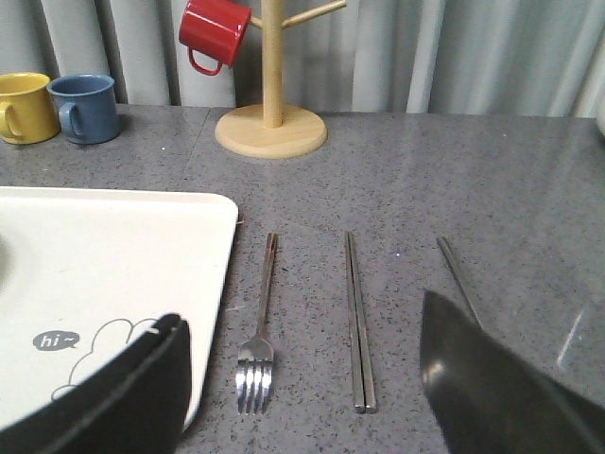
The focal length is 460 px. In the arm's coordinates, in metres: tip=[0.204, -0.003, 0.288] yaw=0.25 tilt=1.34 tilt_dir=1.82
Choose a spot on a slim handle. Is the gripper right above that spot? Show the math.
Slim handle: at (271, 238)
Where the gripper would land: below the image
Gap right in the image: about -0.035 m
Gap up in the image: about 0.270 m
Image right, in the arm's axes = (cos(yaw), sin(yaw)) = (cos(0.25), sin(0.25)) = (0.969, 0.247)
Image up, in the arm's axes = (-sin(yaw), cos(yaw)) = (-0.247, 0.969)
Move = gap right * image right + gap up * image up = -0.035 * (0.969, 0.247) + 0.270 * (-0.247, 0.969) = (-0.101, 0.253) m
Target = tip + move = (0.204, -0.003) + (-0.101, 0.253) = (0.103, 0.250) m
Distance to move = sqrt((-0.101)^2 + 0.253^2) = 0.272 m
Lined up (within 0.02 m)? 0.272 >= 0.02, so no
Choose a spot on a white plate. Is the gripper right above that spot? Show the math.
White plate: at (97, 262)
Where the gripper would land: below the image
Gap right in the image: about -0.181 m
Gap up in the image: about 0.231 m
Image right, in the arm's axes = (cos(yaw), sin(yaw)) = (cos(0.25), sin(0.25)) = (0.969, 0.247)
Image up, in the arm's axes = (-sin(yaw), cos(yaw)) = (-0.247, 0.969)
Move = gap right * image right + gap up * image up = -0.181 * (0.969, 0.247) + 0.231 * (-0.247, 0.969) = (-0.232, 0.179) m
Target = tip + move = (0.204, -0.003) + (-0.232, 0.179) = (-0.028, 0.176) m
Distance to move = sqrt((-0.232)^2 + 0.179^2) = 0.293 m
Lined up (within 0.02 m)? 0.293 >= 0.02, so no
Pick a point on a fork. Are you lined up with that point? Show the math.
Fork: at (255, 357)
Where the gripper would land: below the image
Gap right in the image: about -0.037 m
Gap up in the image: about 0.128 m
Image right, in the arm's axes = (cos(yaw), sin(yaw)) = (cos(0.25), sin(0.25)) = (0.969, 0.247)
Image up, in the arm's axes = (-sin(yaw), cos(yaw)) = (-0.247, 0.969)
Move = gap right * image right + gap up * image up = -0.037 * (0.969, 0.247) + 0.128 * (-0.247, 0.969) = (-0.067, 0.115) m
Target = tip + move = (0.204, -0.003) + (-0.067, 0.115) = (0.137, 0.112) m
Distance to move = sqrt((-0.067)^2 + 0.115^2) = 0.133 m
Lined up (within 0.02 m)? 0.133 >= 0.02, so no
